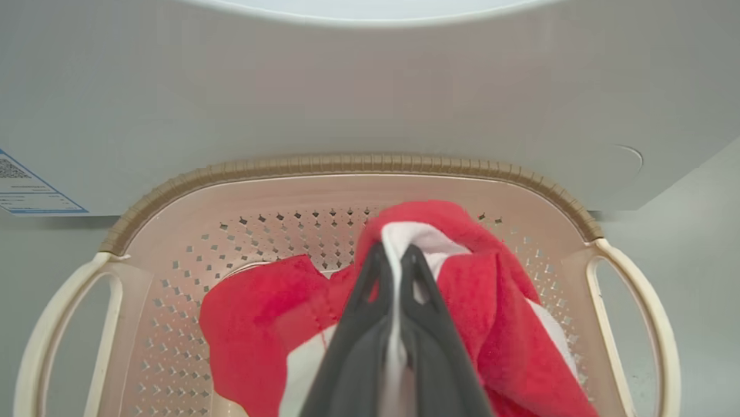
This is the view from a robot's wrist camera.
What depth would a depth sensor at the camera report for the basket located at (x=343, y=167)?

0.234 meters

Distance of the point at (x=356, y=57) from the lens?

0.185 meters

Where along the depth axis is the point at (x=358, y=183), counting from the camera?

0.243 meters

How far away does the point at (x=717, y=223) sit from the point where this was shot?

0.377 meters

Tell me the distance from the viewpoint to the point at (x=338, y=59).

0.187 meters

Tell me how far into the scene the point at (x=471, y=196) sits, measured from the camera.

0.247 meters

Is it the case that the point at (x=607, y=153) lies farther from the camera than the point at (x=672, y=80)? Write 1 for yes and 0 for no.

1

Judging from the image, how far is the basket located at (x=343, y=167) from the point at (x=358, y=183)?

0.016 meters

